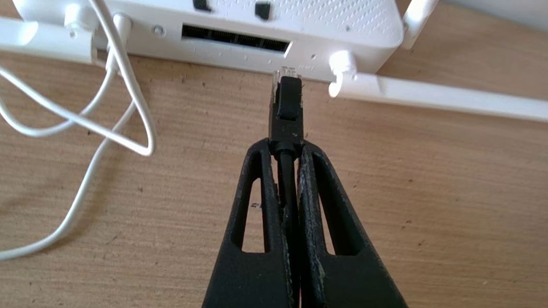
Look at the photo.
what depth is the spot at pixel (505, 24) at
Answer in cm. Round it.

Somewhere near 31 cm.

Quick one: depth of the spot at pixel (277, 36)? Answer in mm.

Approximately 169 mm.

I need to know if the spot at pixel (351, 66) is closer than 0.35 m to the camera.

Yes.

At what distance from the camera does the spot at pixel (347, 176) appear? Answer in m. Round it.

0.18 m.

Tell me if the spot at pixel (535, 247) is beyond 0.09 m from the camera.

Yes.

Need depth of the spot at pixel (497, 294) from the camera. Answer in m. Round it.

About 0.17 m.

